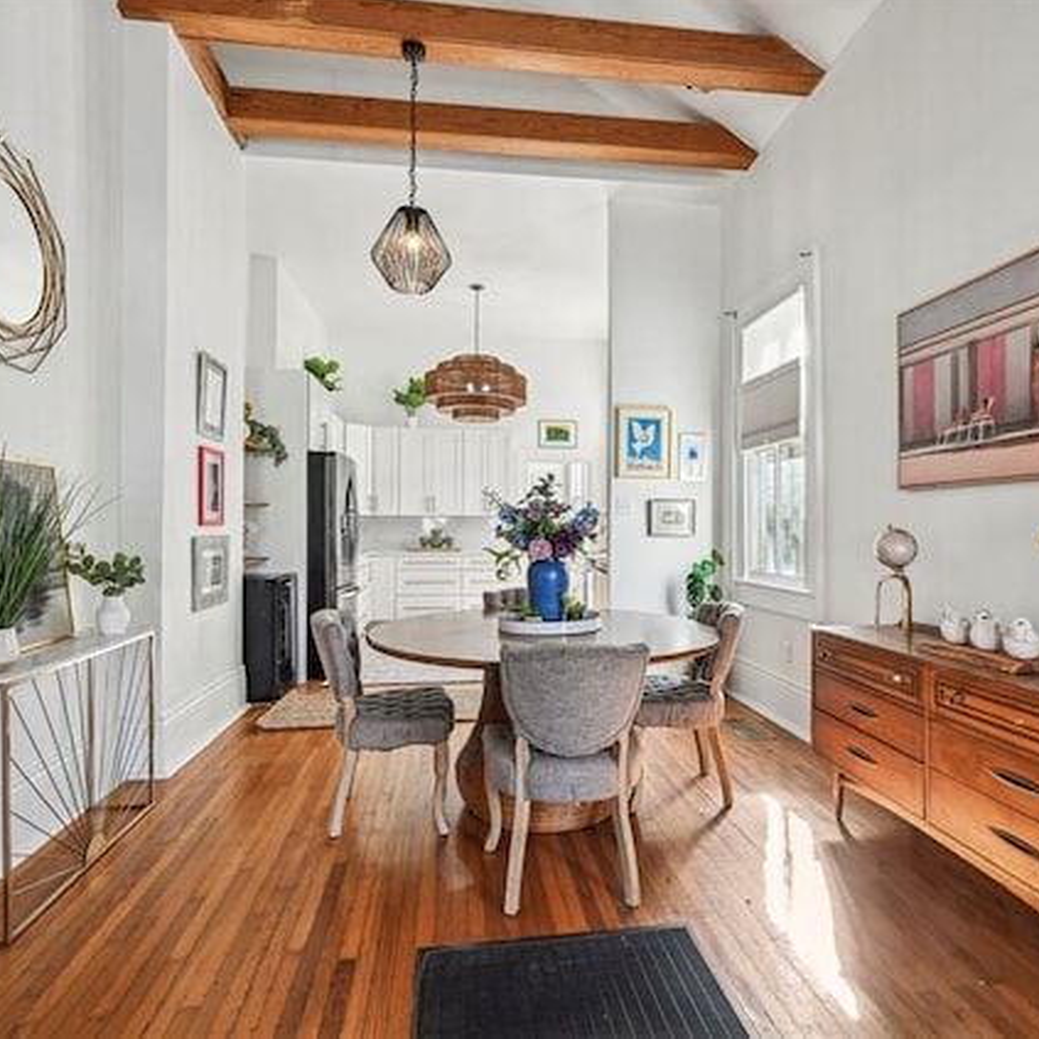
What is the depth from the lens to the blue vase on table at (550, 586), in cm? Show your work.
Edges: (548, 558), (548, 621)
True span across the view ≈ 25.4 cm
Apparent span = 621 - 558 = 63 px
Focal length ≈ 730 px
Distance from the camera = focal length * true span / apparent span = 730 * 25.4 / 63 = 294.3 cm
